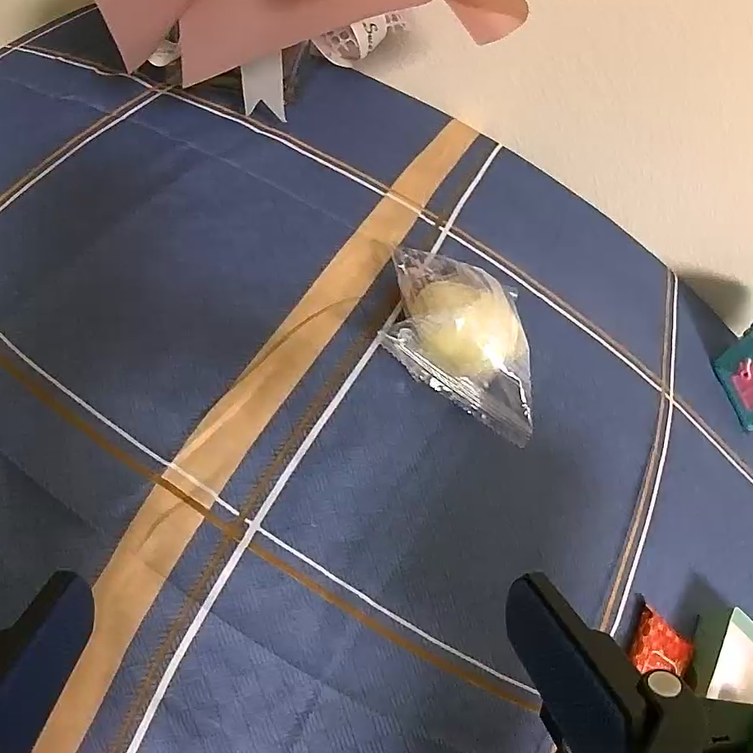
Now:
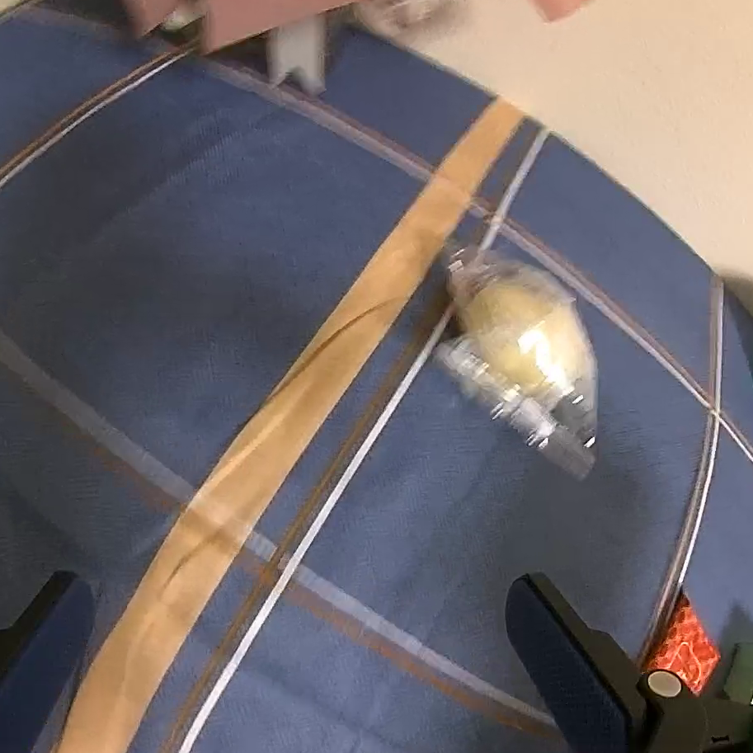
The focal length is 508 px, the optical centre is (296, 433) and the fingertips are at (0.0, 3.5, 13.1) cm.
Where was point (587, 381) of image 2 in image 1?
[520, 358]
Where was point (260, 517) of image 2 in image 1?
[224, 486]
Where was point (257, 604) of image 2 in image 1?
[224, 558]
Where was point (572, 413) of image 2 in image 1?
[509, 388]
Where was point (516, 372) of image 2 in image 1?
[455, 354]
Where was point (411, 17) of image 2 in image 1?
[360, 50]
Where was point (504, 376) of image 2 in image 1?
[444, 359]
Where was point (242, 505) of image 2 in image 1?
[208, 476]
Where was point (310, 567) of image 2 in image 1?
[270, 528]
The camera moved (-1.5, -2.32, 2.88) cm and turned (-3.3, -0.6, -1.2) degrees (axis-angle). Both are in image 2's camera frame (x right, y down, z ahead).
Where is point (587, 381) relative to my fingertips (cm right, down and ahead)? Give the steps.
Match in image 1: (520, 358)
Lens distortion: too large to triangulate
Depth ≈ 19.9 cm
Right of the camera ≈ 13.0 cm
Down from the camera ≈ -2.3 cm
From the fingertips = (right, down, depth) − fingertips = (13.0, -2.3, 19.9) − (0.0, 3.5, 13.1) = (13.0, -5.8, 6.8) cm
Would closing now pinch that exact spot? no
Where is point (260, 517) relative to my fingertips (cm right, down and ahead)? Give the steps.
Match in image 1: (224, 486)
Lens distortion: small
Without the rotation = (224, 486) rotated by (3.3, 0.6, 1.2) degrees = (229, 455)
Disparity in y = 455 − 517 = -62 px
Pixels from centre = 455 − 433 = 22 px
Depth = (focal length × move down − pixels from centre × move ahead) / disparity = (508 × (-2.32) − 22 × 2.88) / (-62) = (-1178.56 − 63.36) / (-62) = -1241.92 / (-62) = 20.0 cm
Right of the camera = (x − centre x) × depth / focal length = (260 − 296) × 20.0 / 508 = -1.4 cm
Down from the camera = (y − centre y) × depth / focal length = (517 − 433) × 20.0 / 508 = 3.3 cm
From the fingertips = (right, down, depth) − fingertips = (-1.4, 3.3, 20.0) − (0.0, 3.5, 13.1) = (-1.4, -0.2, 6.9) cm
Would closing now pinch that exact spot? no
